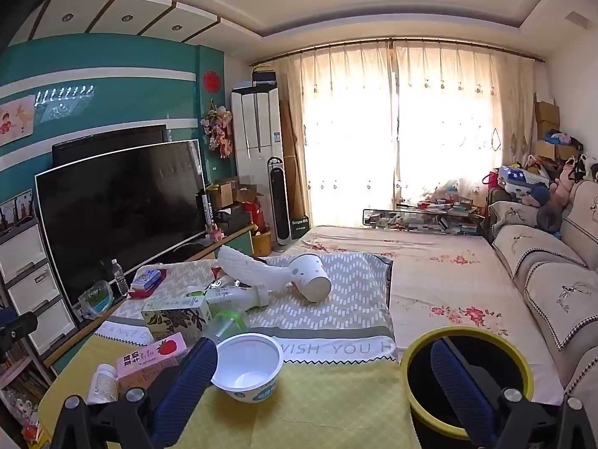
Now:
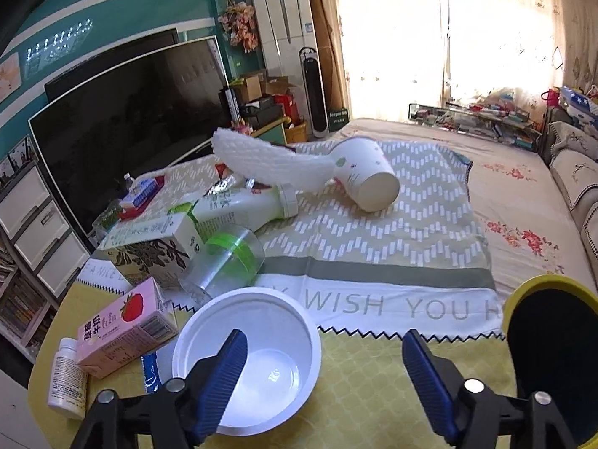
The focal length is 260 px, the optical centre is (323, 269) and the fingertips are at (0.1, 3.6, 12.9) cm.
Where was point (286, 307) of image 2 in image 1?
[267, 343]
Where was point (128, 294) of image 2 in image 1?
[161, 341]
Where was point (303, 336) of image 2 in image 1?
[275, 357]
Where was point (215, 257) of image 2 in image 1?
[223, 322]
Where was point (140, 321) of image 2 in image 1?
[175, 354]
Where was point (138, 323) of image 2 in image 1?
[173, 355]
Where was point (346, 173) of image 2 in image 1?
[298, 278]
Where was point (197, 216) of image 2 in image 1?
[208, 299]
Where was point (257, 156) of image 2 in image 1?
[244, 266]
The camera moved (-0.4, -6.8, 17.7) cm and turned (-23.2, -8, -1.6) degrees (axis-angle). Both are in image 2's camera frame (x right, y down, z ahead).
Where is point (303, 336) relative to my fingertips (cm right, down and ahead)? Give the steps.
Same point in image 1: (275, 357)
Lens distortion: too large to triangulate
Depth ≈ 16.1 cm
Right of the camera ≈ -1.3 cm
Down from the camera ≈ 4.3 cm
Offset = (right, down, depth) - fingertips = (-1.3, 4.3, 16.1) - (0.1, 3.6, 12.9) = (-1.4, 0.7, 3.2) cm
Is that point where the fingertips would close? no
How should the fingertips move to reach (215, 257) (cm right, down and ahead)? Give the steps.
Same point in image 1: (223, 322)
Lens distortion: too large to triangulate
Depth ≈ 21.4 cm
Right of the camera ≈ -9.5 cm
Down from the camera ≈ -1.0 cm
Offset = (right, down, depth) - fingertips = (-9.5, -1.0, 21.4) - (0.1, 3.6, 12.9) = (-9.6, -4.6, 8.5) cm
Is that point where the fingertips would close? no
